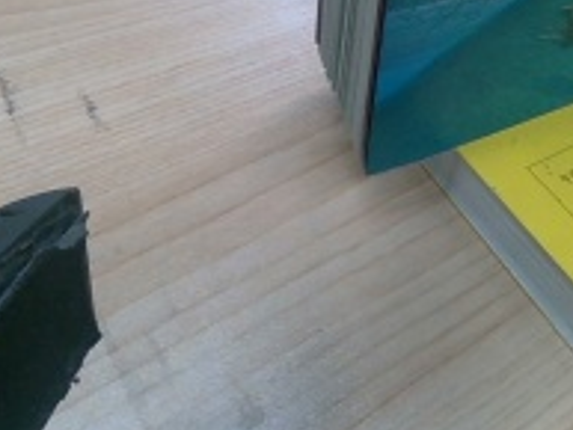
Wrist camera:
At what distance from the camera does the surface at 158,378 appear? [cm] 15.0 cm
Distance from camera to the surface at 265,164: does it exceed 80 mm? yes
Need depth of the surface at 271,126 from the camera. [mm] 192 mm
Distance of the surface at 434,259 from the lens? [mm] 170 mm
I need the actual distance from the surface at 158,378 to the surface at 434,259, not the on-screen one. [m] 0.075 m
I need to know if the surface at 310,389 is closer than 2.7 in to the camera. no
